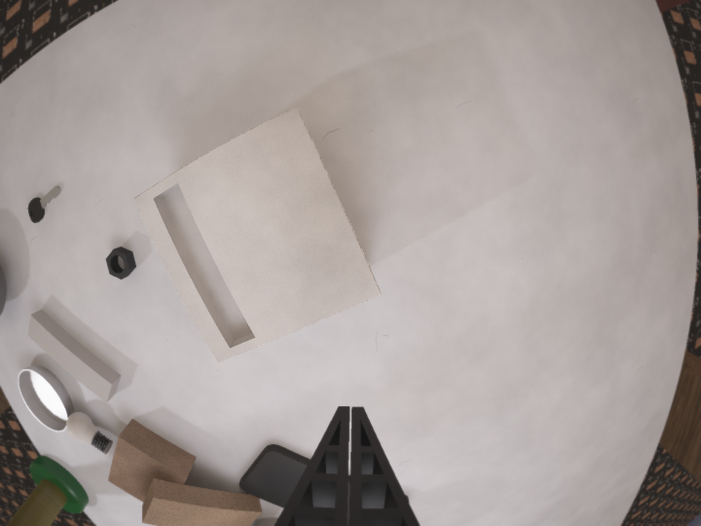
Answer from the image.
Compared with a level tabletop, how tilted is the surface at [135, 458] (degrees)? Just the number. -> 0
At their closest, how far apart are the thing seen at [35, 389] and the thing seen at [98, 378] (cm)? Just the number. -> 3.4
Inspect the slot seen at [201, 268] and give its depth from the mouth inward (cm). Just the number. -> 1.0
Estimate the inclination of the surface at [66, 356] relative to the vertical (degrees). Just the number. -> 89
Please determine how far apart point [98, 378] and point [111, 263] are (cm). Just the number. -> 10.0
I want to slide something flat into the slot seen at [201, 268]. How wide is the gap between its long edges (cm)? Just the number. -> 1.6
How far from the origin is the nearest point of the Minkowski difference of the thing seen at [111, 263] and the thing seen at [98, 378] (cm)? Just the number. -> 8.5
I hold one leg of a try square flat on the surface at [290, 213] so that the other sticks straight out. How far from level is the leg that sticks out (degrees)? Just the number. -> 90
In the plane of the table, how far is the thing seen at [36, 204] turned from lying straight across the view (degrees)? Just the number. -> 23
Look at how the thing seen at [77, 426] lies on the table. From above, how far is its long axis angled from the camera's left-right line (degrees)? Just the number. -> 32
